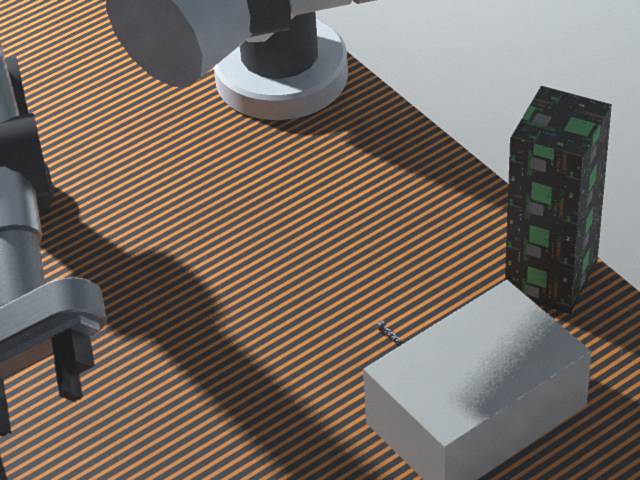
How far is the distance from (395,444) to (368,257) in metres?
0.238

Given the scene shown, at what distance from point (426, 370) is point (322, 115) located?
43.3cm

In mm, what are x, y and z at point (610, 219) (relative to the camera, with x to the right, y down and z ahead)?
(374, -26, 2247)

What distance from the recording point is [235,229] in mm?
1727

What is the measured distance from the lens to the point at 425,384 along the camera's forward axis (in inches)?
58.25

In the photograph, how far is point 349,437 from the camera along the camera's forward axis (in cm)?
154.0

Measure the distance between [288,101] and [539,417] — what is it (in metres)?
0.482

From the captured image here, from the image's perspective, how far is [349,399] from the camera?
1.569m

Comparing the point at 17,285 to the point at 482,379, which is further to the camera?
the point at 482,379

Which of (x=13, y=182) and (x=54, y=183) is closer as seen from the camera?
(x=13, y=182)

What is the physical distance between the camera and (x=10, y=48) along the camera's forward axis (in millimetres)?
1943

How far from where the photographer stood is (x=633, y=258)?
2.245 metres

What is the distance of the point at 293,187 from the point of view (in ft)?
5.789

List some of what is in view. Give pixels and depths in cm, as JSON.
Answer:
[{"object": "box", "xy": [477, 386], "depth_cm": 147.5}]

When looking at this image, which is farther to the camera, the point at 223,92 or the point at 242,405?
the point at 223,92

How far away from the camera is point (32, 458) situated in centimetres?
154.1

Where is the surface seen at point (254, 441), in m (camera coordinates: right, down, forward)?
(-0.058, 0.178, 1.542)

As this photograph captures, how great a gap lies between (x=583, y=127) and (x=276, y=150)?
15.82 inches
